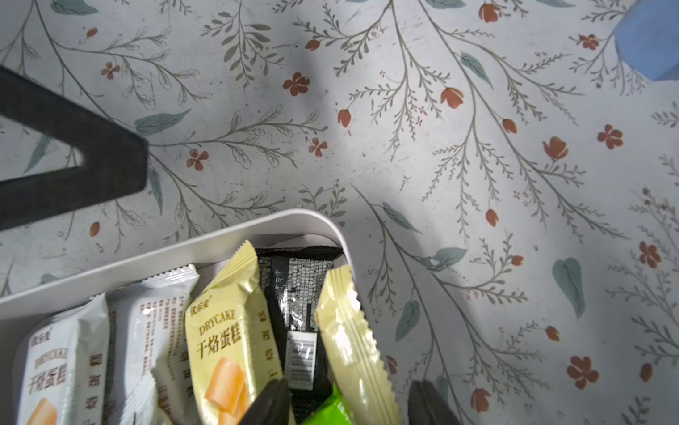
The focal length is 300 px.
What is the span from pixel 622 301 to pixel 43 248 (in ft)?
1.136

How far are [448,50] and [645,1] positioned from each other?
0.449 ft

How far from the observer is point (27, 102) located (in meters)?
0.074

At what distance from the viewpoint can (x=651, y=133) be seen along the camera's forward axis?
7.96 inches

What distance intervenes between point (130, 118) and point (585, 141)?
30.6 cm

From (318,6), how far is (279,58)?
51 millimetres

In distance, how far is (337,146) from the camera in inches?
7.87

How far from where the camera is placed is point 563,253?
0.180m

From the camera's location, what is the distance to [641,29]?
20.8cm

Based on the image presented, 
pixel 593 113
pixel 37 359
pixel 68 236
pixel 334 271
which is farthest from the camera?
pixel 593 113

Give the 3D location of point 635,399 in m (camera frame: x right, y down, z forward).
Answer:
(0.167, 0.098, 0.158)

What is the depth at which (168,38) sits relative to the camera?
222 mm

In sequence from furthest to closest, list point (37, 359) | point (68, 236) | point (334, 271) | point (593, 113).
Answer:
point (593, 113) → point (68, 236) → point (37, 359) → point (334, 271)

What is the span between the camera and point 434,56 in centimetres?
21.9

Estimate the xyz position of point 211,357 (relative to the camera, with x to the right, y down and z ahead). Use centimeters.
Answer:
(-5.8, 6.2, 13.8)

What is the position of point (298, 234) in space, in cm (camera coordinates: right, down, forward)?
(-2.2, 1.1, 16.0)

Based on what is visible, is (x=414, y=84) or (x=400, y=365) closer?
(x=400, y=365)

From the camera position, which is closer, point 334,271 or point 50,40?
point 334,271

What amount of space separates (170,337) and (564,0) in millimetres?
344

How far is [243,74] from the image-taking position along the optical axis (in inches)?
8.44

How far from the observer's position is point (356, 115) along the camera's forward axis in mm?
206

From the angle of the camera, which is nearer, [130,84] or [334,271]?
[334,271]

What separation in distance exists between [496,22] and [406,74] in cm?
8.4
